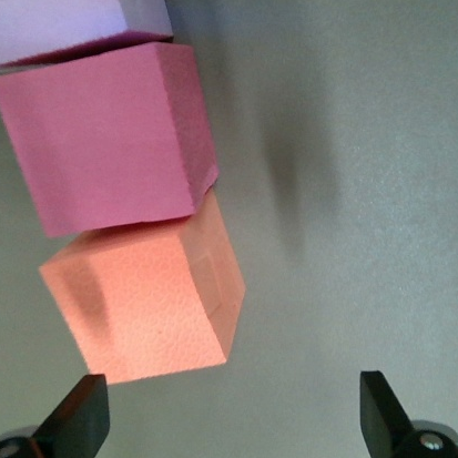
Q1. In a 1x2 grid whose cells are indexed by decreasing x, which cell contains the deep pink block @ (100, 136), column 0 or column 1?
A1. column 1

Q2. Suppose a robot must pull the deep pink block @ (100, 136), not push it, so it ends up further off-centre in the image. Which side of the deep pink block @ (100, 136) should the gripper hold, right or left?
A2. left

